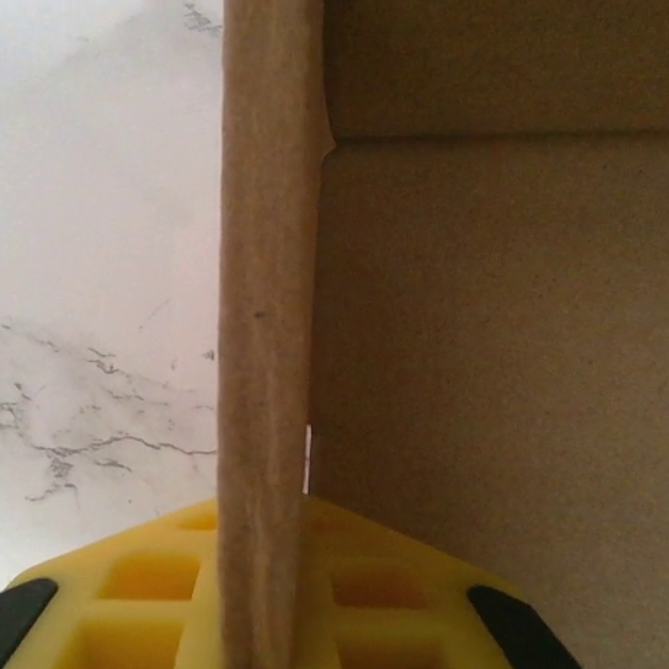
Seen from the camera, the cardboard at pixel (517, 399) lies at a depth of 4.2 in.
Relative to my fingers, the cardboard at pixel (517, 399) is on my right.
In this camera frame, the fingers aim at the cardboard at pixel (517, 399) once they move up.
